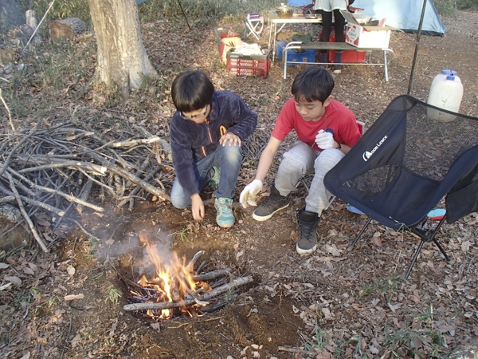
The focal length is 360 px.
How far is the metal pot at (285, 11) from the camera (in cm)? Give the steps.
Endpoints: (275, 10), (293, 10)
True size ≈ 30.3 cm
Size in the image = 293 - 275 = 18 px
Distance from the camera = focal length × true size / size in the image = 360 × 30.3 / 18 = 606.0 cm
